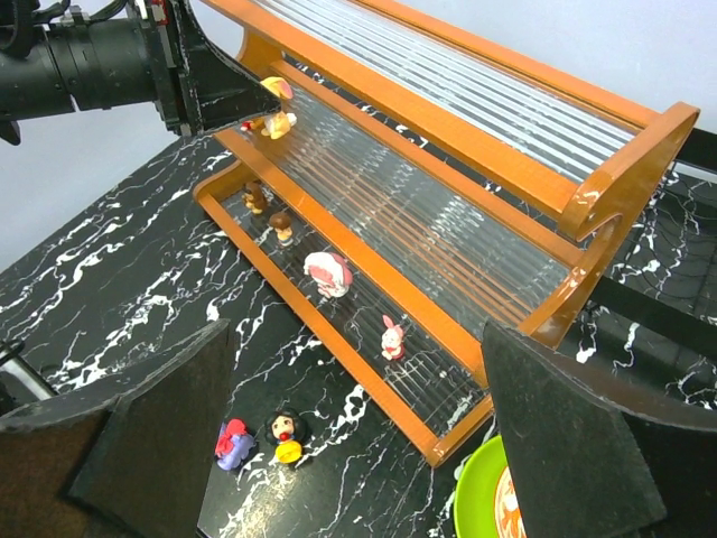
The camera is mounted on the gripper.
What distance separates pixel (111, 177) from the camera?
72.6 cm
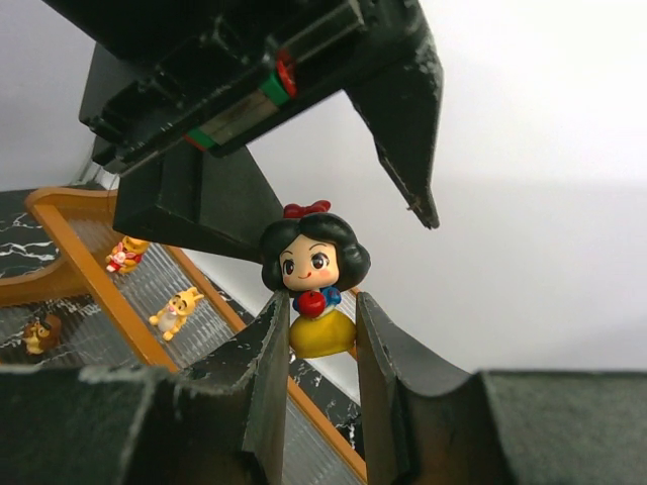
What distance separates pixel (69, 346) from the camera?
47.8 cm
